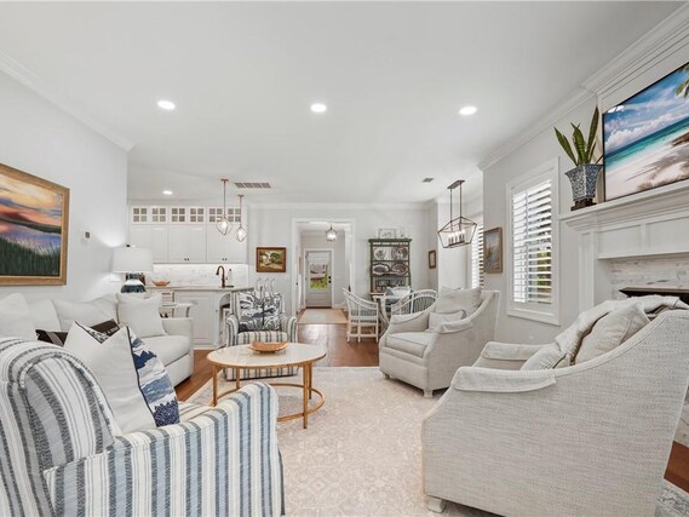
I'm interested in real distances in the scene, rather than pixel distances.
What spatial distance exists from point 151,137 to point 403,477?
158 inches

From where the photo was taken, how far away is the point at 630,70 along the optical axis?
245cm

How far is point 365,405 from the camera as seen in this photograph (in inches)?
115

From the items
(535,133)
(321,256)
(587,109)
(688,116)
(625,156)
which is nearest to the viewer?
(688,116)

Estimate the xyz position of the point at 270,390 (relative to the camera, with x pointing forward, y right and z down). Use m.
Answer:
(1.34, -0.28, 0.50)

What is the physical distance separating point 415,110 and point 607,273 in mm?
2070

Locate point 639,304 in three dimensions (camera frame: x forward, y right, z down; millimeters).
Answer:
(1400, 1164, 181)

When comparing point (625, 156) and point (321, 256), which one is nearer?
point (625, 156)

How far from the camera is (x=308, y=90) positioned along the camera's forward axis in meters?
2.90

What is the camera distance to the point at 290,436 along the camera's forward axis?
93.4 inches

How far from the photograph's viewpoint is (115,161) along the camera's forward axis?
397 centimetres

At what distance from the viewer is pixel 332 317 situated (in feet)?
30.5

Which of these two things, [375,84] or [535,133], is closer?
[375,84]

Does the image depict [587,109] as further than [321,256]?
No

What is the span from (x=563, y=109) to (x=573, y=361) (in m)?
2.58

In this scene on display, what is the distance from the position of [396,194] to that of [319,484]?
17.8 ft

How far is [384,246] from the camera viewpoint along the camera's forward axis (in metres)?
7.51

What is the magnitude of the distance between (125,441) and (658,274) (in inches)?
116

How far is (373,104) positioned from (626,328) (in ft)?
8.32

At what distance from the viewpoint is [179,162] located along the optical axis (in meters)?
4.78

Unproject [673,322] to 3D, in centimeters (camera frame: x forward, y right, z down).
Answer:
(125, 116, 23)

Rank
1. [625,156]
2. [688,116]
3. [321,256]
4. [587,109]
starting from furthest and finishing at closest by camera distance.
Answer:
[321,256]
[587,109]
[625,156]
[688,116]

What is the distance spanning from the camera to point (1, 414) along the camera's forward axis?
82 centimetres
